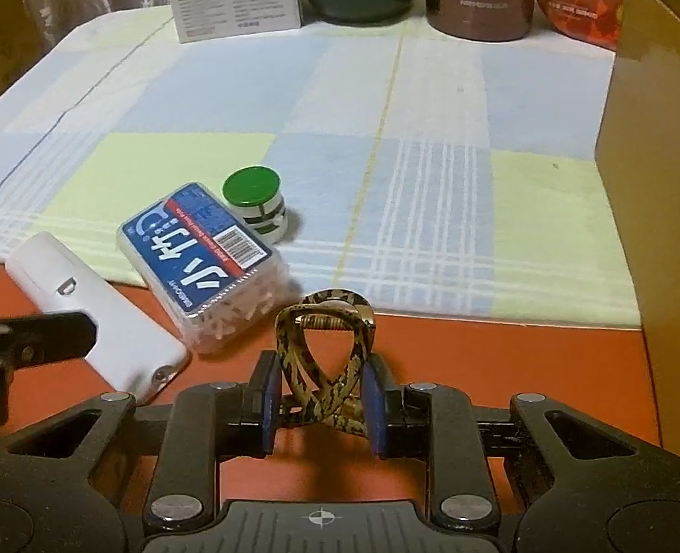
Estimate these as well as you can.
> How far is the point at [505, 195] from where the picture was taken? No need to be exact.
Roughly 28 cm.
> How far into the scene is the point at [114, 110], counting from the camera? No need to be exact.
Estimated at 38 cm.
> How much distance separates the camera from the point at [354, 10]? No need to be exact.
44 cm.
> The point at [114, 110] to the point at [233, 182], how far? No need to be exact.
Roughly 21 cm in a straight line.
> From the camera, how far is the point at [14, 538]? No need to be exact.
Roughly 4 cm.
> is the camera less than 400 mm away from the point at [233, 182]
yes
